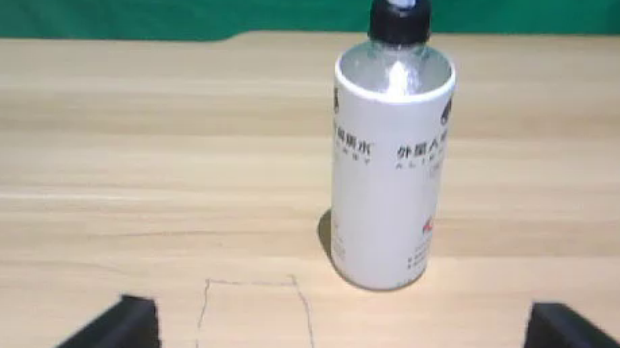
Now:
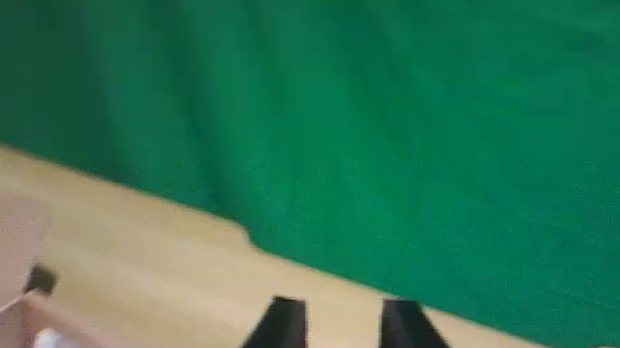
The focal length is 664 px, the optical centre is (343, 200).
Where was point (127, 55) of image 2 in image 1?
out of view
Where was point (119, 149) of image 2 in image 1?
out of view
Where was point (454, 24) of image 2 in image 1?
out of view
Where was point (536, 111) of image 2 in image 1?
out of view
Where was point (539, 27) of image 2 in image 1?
out of view
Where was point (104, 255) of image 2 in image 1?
out of view
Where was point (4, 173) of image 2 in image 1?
out of view
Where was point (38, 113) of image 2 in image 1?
out of view
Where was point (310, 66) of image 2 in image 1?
out of view
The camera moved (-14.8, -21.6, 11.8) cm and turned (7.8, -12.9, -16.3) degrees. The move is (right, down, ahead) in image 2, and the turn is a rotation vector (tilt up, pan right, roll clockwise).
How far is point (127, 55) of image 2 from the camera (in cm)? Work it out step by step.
Match in image 1: out of view, so can't triangulate
Depth: about 81.9 cm
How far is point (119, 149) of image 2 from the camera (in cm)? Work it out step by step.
Match in image 1: out of view, so can't triangulate
Depth: about 86.4 cm
